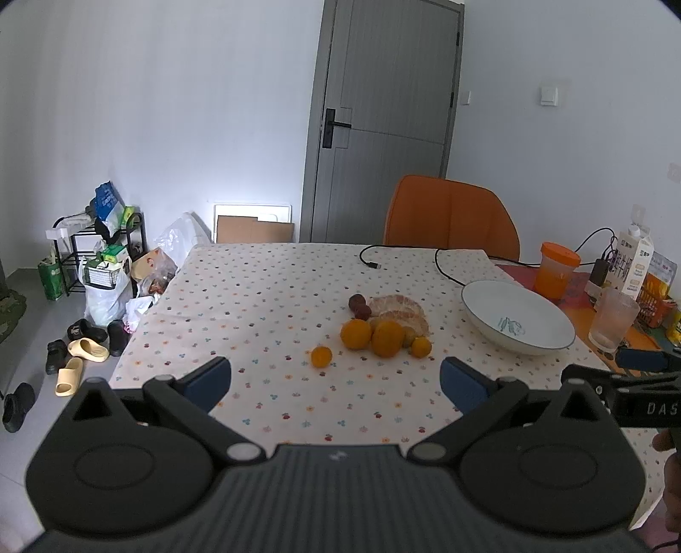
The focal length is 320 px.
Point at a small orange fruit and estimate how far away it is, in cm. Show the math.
Pixel: (356, 333)
Edge pixels: (340, 334), (371, 334)
Size in pixels = 371 − 340 = 31 px
True size ≈ 3.7 cm
Depth = focal length × true size / size in pixels = 320 × 3.7 / 31 = 38.2 cm
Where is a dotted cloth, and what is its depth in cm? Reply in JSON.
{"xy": [258, 306], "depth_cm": 45.1}
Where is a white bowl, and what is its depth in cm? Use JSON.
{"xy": [511, 315], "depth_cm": 48.7}
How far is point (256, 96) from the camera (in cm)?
150.8
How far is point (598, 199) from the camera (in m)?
0.800
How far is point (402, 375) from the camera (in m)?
0.346
